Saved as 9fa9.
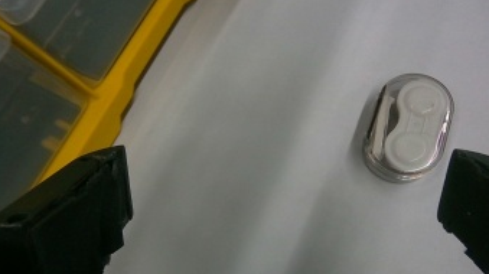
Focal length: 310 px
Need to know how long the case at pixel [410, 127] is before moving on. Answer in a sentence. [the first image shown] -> I'd guess 6.4 centimetres.
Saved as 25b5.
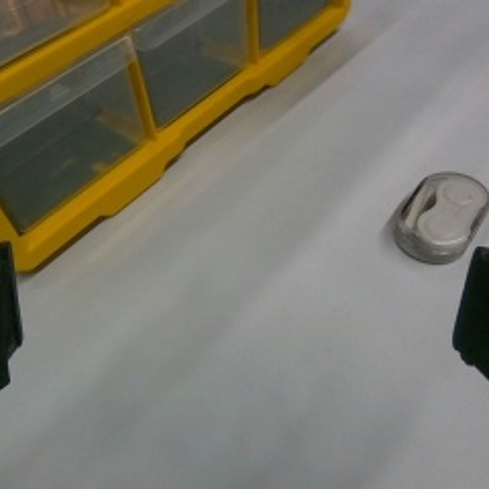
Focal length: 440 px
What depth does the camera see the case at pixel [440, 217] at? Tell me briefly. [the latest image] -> Maybe 25.5 centimetres.
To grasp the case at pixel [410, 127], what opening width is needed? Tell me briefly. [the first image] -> About 4.1 centimetres across.
